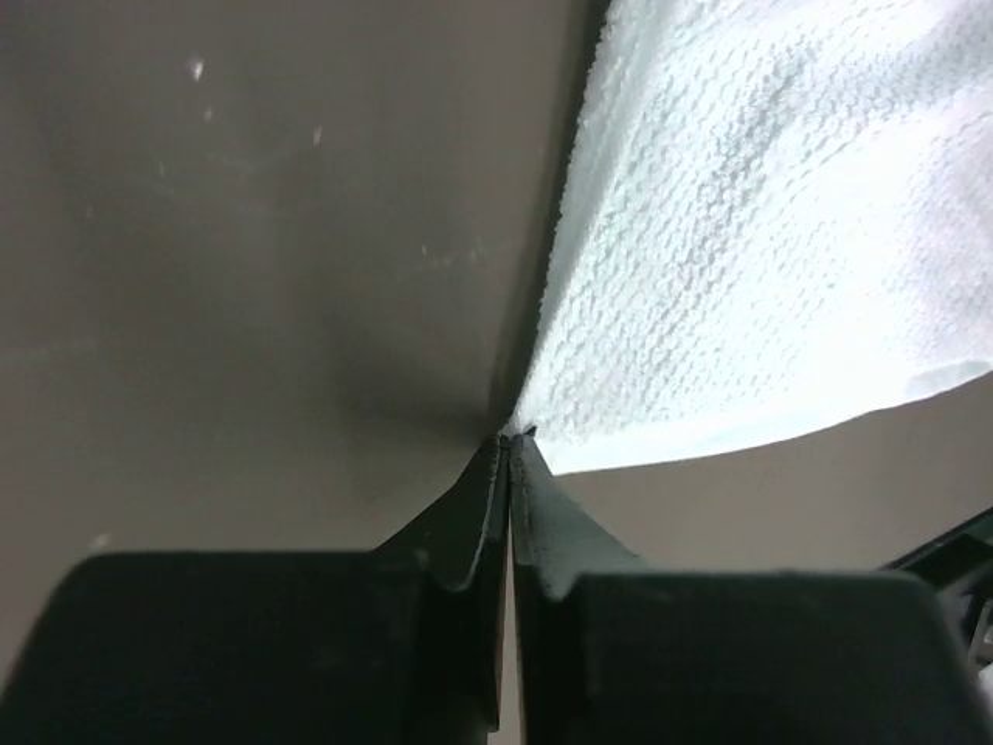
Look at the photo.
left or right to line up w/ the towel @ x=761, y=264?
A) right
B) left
A
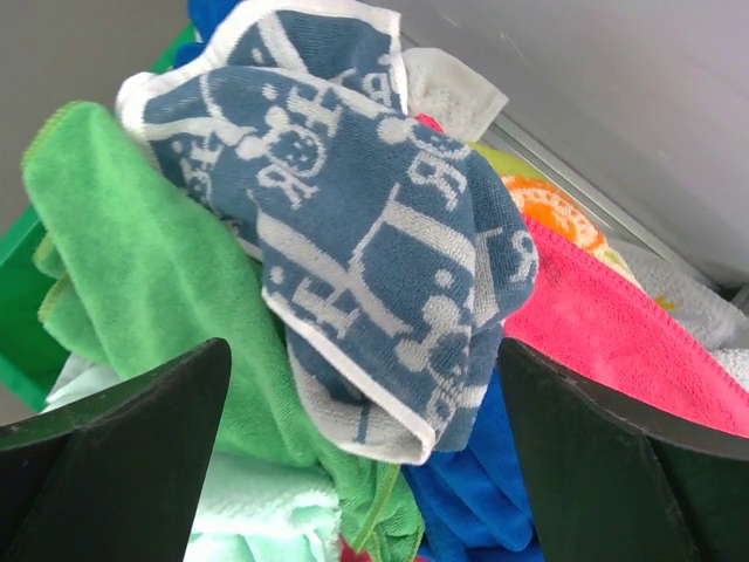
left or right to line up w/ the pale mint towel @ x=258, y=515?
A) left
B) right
A
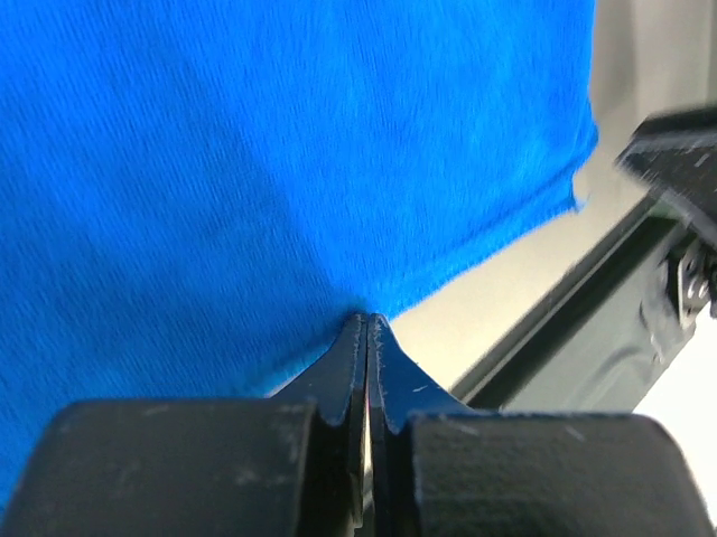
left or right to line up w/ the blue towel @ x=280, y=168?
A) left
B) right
A
